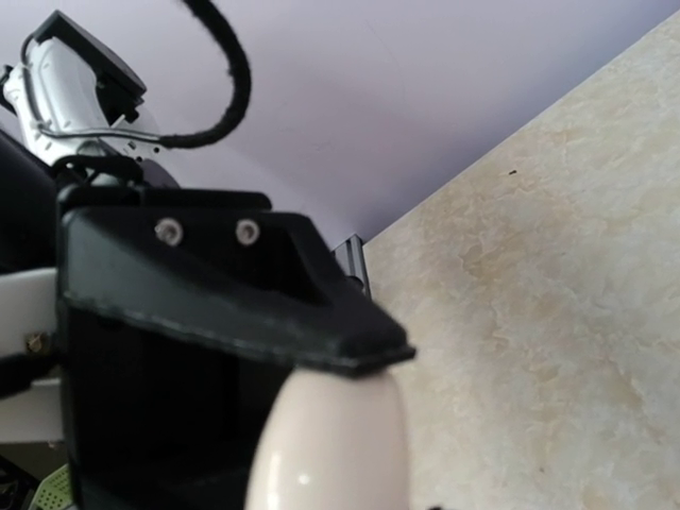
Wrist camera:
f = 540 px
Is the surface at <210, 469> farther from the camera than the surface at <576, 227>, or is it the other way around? the surface at <576, 227>
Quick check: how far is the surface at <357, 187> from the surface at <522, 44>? 0.307 m
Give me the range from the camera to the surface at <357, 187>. 0.783 m
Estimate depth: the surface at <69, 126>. 0.319 m
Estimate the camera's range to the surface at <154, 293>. 0.098 m
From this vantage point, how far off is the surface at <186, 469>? 0.133 m
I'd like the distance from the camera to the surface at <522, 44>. 0.689 m
